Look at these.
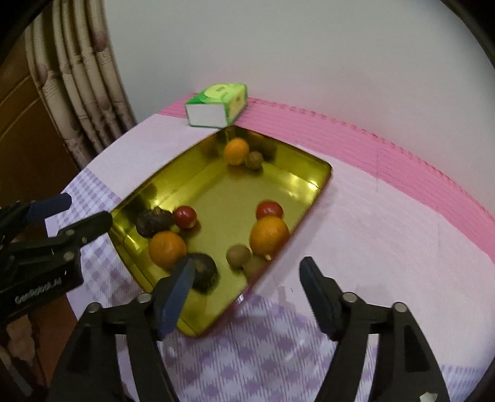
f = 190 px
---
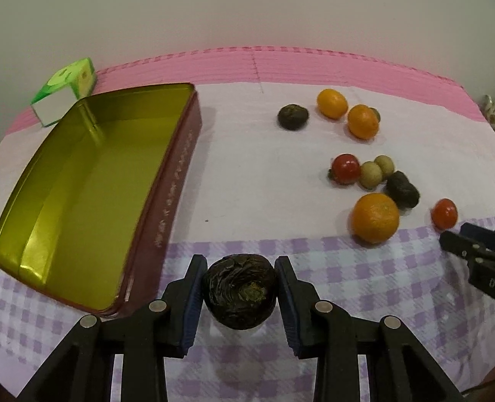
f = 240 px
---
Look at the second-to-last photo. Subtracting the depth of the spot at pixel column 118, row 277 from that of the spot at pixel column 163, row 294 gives -12 centimeters.
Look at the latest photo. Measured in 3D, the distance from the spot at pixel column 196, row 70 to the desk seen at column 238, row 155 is 22 centimeters.
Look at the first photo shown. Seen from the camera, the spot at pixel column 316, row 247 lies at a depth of 21 centimeters.
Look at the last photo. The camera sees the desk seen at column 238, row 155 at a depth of 23 centimeters.
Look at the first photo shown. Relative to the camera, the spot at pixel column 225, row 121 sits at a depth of 36 centimeters.
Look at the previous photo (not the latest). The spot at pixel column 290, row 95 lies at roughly 40 centimeters from the camera.
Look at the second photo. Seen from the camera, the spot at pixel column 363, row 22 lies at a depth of 34 centimeters.
